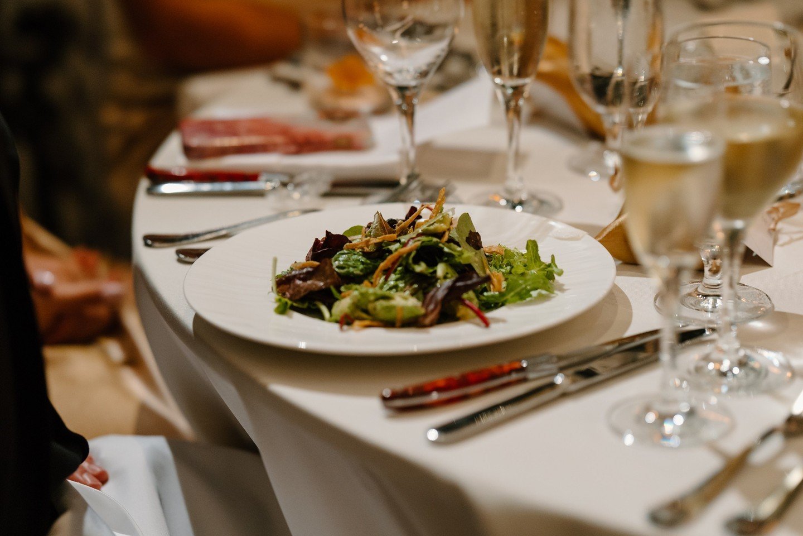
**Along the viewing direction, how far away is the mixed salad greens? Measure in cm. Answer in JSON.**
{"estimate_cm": 77.1}

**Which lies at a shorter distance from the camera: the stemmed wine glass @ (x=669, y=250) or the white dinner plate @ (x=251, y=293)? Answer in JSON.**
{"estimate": "stemmed wine glass"}

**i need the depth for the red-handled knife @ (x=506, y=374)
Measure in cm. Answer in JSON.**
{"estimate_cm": 67.0}

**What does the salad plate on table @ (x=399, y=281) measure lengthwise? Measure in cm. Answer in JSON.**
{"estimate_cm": 28.7}

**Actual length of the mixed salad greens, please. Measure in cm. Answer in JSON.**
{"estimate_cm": 19.2}

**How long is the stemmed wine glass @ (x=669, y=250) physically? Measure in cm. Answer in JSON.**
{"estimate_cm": 16.9}

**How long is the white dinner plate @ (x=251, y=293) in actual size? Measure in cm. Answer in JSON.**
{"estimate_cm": 28.5}

